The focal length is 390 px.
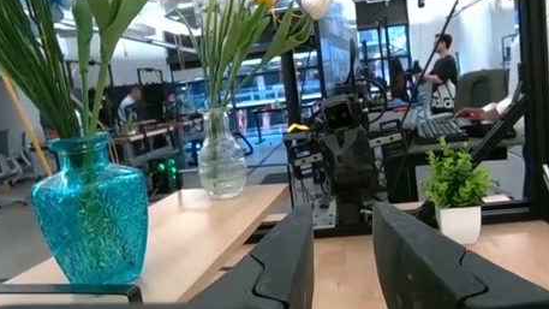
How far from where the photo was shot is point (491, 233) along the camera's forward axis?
0.663 meters

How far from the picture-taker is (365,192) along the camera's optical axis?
76.2 centimetres

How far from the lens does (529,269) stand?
529 mm

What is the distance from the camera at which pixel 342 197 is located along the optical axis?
2.526ft

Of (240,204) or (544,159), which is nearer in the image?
(240,204)

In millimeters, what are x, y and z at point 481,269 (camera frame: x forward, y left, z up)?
(63, -35, -19)

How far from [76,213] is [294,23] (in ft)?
1.145

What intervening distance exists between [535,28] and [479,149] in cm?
23.5

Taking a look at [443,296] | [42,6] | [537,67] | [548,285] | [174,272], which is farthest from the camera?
[537,67]

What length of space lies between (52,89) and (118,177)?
3.18 inches

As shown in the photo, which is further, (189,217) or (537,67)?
(537,67)

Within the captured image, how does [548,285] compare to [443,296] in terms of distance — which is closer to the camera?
[443,296]

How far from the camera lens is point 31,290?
1.119 ft

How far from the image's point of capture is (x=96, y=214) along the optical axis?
31.2 cm

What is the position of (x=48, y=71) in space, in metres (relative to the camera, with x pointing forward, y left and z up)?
(0.294, 0.164, 0.061)

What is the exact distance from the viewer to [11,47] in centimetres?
29.2

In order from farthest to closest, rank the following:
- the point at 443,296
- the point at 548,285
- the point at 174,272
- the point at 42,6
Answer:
the point at 548,285, the point at 174,272, the point at 42,6, the point at 443,296

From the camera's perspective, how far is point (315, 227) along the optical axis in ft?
2.494

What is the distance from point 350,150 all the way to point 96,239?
1.404 feet

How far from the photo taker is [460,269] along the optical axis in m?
0.063

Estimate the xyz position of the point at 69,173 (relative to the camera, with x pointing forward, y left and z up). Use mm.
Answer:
(316, 160, -15)

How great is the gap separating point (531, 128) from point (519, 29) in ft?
0.594

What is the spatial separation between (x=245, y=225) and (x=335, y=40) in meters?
1.135
